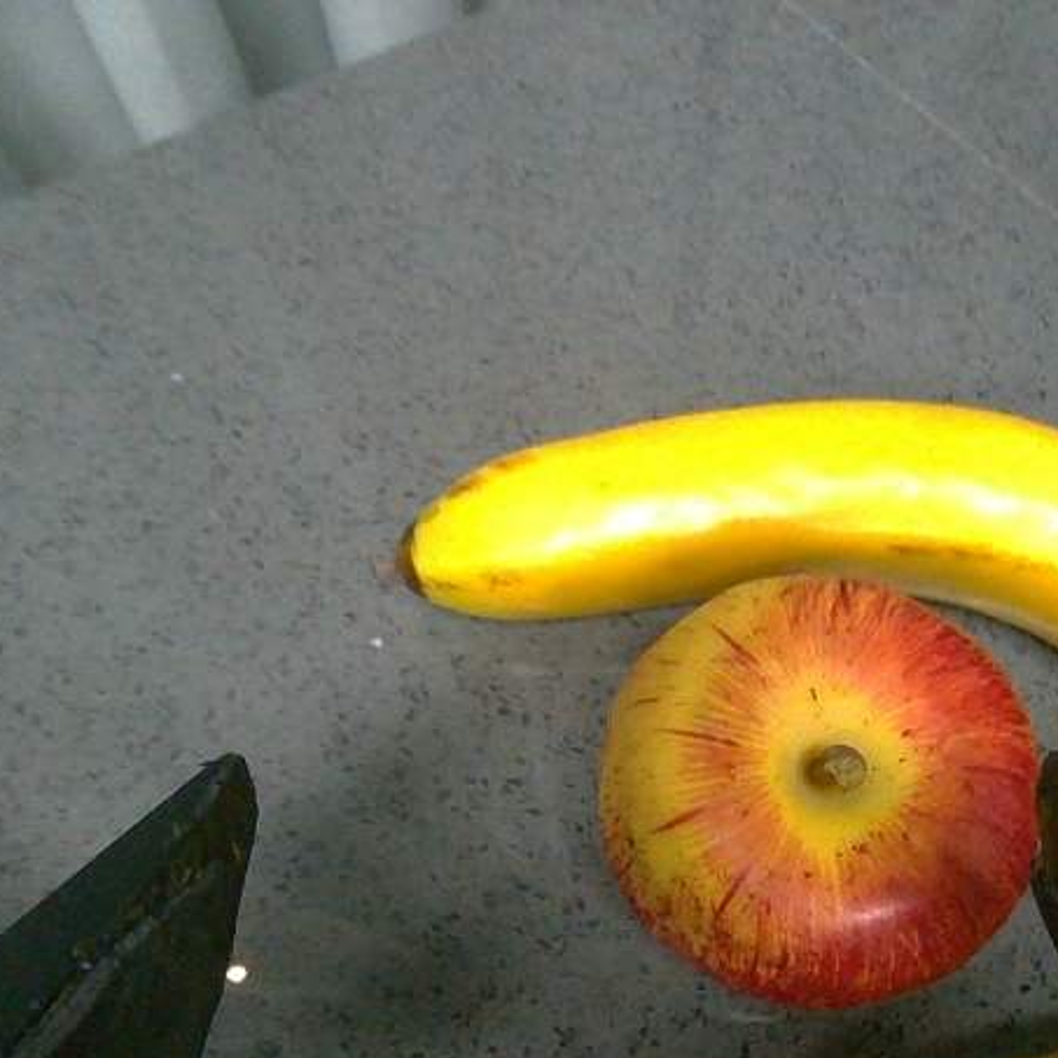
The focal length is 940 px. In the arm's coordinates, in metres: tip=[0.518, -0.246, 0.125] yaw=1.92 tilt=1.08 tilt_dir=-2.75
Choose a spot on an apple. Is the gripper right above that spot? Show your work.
Apple: at (820, 753)
Spot straight below the gripper: (618, 883)
Gap right in the image ~ 0.031 m
Gap up in the image ~ 0.016 m
Image right, in the arm's axes = (cos(yaw), sin(yaw)) = (cos(1.92), sin(1.92)) = (-0.342, 0.940)
Image up, in the arm's axes = (-sin(yaw), cos(yaw)) = (-0.940, -0.342)
Move = gap right * image right + gap up * image up = 0.031 * (-0.342, 0.940) + 0.016 * (-0.940, -0.342) = (-0.026, 0.024) m
Target = tip + move = (0.518, -0.246) + (-0.026, 0.024) = (0.492, -0.222) m
Distance to move = sqrt((-0.026)**2 + 0.024**2) = 0.035 m
Lined up (within 0.02 m)? 0.035 >= 0.02, so no
